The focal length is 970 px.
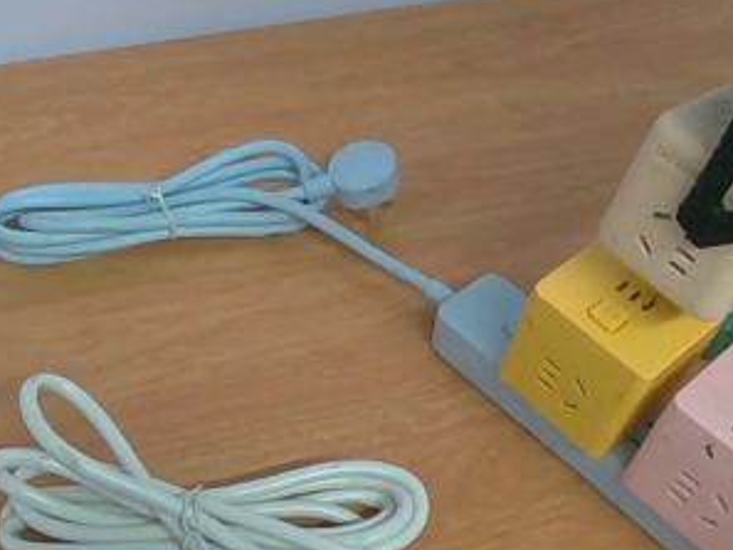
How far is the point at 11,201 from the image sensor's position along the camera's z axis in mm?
480

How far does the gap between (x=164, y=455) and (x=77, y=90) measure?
266 mm

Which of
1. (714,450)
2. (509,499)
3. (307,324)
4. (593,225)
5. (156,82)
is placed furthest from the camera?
(156,82)

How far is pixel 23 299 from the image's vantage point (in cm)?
46.4

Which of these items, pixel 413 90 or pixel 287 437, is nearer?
pixel 287 437

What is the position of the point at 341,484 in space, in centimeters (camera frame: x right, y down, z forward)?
(-1.0, 8.7, 39.6)

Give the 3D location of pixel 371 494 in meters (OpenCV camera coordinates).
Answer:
(0.002, 0.092, 0.399)

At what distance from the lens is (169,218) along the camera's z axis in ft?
1.60

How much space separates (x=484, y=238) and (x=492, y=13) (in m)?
0.22

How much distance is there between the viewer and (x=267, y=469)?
41.6 centimetres

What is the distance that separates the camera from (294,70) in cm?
61.8

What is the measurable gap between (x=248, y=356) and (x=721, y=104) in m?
0.23

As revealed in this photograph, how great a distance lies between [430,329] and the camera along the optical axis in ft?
1.59

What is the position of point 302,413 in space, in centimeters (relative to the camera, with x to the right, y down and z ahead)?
(-3.0, 6.4, 43.9)

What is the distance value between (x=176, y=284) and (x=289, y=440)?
10.8 centimetres

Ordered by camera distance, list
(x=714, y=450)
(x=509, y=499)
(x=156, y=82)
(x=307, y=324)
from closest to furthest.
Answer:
(x=714, y=450) < (x=509, y=499) < (x=307, y=324) < (x=156, y=82)

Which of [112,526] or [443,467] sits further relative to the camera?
[443,467]

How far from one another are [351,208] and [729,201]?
0.22m

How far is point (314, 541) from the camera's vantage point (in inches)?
14.45

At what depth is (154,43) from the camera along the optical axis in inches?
24.53

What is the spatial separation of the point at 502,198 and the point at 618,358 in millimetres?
202

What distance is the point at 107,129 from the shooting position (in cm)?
55.8

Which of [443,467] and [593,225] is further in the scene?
[593,225]
